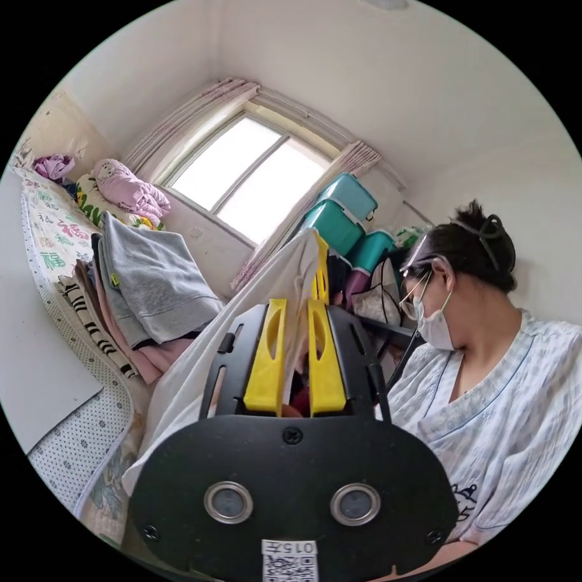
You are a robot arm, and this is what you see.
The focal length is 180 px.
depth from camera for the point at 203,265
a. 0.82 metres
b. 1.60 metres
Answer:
b.
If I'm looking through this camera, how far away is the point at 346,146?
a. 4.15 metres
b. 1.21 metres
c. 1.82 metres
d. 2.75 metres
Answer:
c.
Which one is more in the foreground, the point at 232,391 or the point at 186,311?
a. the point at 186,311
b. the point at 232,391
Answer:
b.
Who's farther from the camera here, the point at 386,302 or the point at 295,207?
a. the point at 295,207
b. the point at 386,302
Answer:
a.
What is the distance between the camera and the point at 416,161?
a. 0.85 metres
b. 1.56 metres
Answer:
b.
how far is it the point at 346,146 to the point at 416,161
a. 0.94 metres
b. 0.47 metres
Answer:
a.
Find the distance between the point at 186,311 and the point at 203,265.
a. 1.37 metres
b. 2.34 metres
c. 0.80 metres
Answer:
a.
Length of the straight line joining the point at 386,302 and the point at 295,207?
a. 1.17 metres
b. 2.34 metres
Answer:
a.
